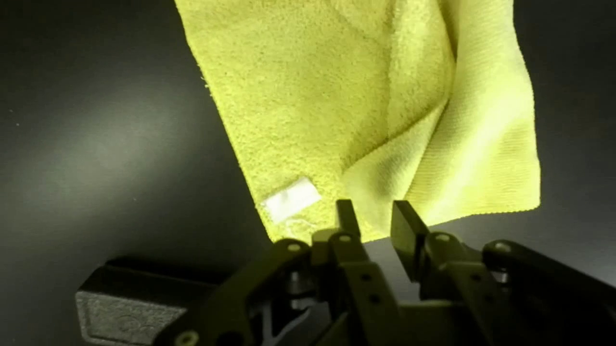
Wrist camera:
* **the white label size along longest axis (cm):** 3
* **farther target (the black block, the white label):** black block
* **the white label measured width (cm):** 2
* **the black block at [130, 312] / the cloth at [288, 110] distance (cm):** 19
